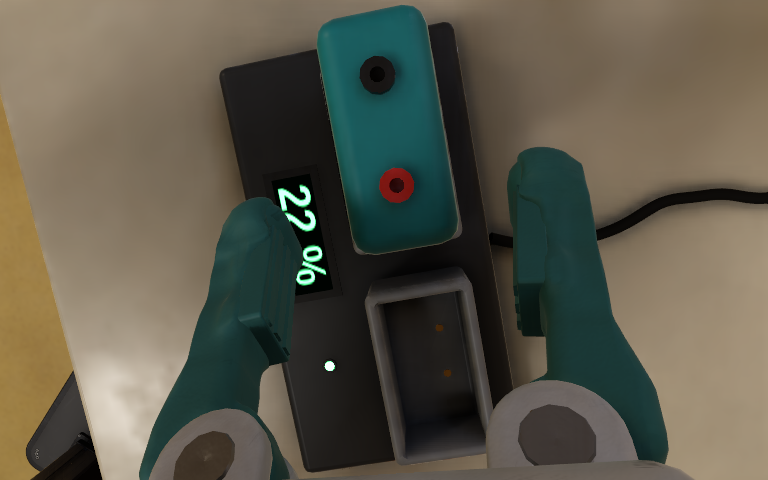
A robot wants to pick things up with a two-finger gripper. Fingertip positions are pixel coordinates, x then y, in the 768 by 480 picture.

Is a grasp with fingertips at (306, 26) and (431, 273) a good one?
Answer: Yes

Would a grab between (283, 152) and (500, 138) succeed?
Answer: Yes

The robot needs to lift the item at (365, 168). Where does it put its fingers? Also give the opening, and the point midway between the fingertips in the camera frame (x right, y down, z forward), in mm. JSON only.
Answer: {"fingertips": [[310, 156], [473, 126]], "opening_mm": 52, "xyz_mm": [2, -31, 151]}

